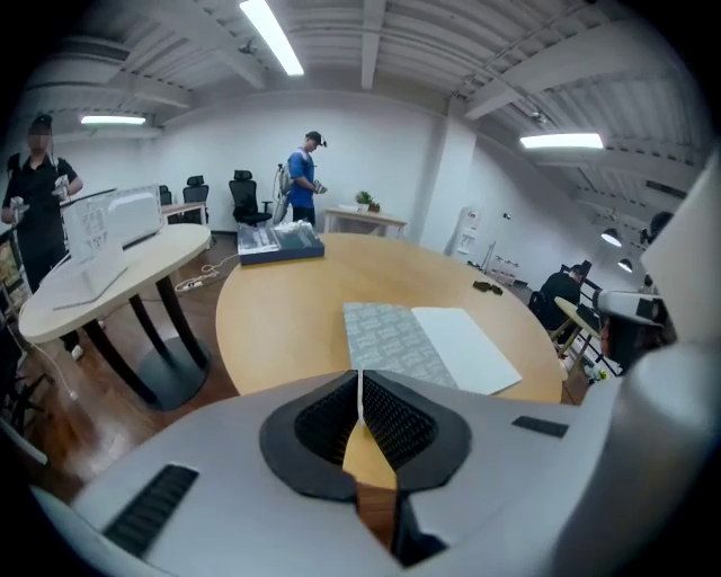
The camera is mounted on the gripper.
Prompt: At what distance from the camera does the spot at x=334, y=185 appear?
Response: ~2540 millimetres.

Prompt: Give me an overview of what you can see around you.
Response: I'm in a white-walled room with a beamed ceiling and bright strip lights, facing a round, light wood table with an open booklet or folder on it. A person in a blue top stands beyond the table, another in dark clothes stands on the left by a smaller table, and a third is seated on the right. There are also black office chairs and some green plants near the far wall.

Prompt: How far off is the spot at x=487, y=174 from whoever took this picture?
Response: ~2391 millimetres.

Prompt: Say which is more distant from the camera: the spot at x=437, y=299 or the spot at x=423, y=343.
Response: The spot at x=437, y=299.

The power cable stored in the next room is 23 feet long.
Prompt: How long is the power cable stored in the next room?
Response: The power cable in the next room is 23 feet long.

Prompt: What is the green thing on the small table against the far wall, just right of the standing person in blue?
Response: A small potted plant

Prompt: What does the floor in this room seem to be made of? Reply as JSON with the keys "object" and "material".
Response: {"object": "floor", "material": "wood"}

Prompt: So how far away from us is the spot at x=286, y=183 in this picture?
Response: ~1781 millimetres.

